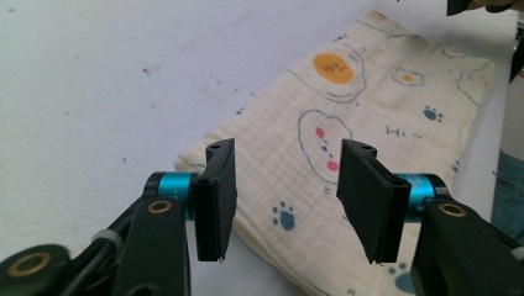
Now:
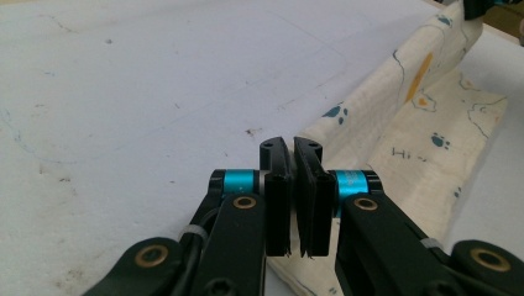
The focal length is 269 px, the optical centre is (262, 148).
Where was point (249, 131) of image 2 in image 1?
[145, 69]
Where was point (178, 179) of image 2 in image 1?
[73, 110]
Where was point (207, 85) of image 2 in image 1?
[109, 38]
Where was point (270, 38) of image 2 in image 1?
out of view
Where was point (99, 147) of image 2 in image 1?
out of view
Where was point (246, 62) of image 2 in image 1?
[151, 17]
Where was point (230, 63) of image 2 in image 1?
[135, 19]
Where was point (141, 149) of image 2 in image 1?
[39, 92]
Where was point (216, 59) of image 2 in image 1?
[122, 17]
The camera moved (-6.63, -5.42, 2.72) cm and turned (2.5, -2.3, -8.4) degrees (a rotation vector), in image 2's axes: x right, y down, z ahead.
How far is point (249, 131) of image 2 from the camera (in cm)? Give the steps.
Same point in image 1: (145, 69)
Lens distortion: small
Without the rotation = (145, 69) rotated by (-2.5, 2.3, 8.4) degrees = (170, 68)
Parallax in x = 170 - 249 = -79 px
Pixels from centre = 170 - 262 = -92 px
Depth = (focal length · move right - pixels from centre · move ahead) / parallax = (269 · (-6.63) - (-92) · 2.72) / (-79) = (-1783.47 - (-250.24)) / (-79) = -1533.23 / (-79) = 19.4 cm
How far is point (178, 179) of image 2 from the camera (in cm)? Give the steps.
Same point in image 1: (73, 110)
Lens distortion: small
Without the rotation = (73, 110) rotated by (-2.5, 2.3, 8.4) degrees = (96, 97)
Parallax in x = 96 - 178 = -82 px
Pixels from centre = 96 - 262 = -166 px
Depth = (focal length · move right - pixels from centre · move ahead) / parallax = (269 · (-6.63) - (-166) · 2.72) / (-82) = (-1783.47 - (-451.52)) / (-82) = -1331.95 / (-82) = 16.2 cm
